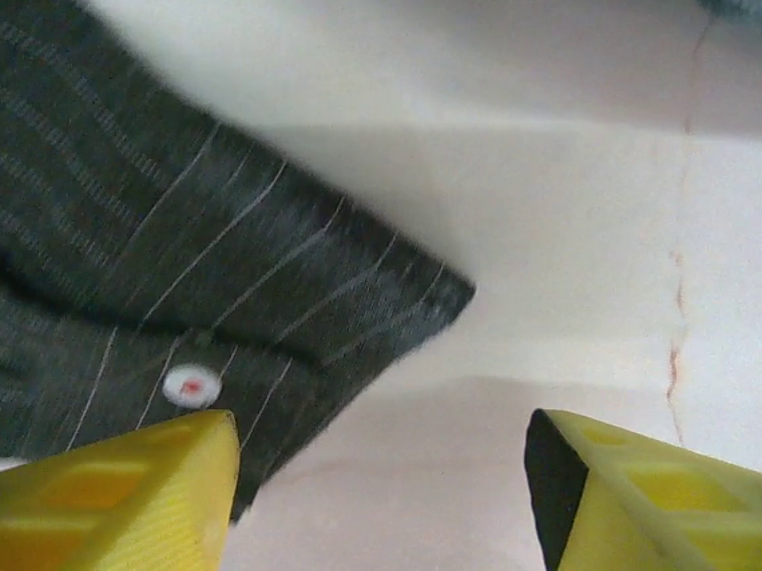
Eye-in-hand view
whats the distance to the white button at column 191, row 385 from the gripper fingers 43 millimetres, roughly.
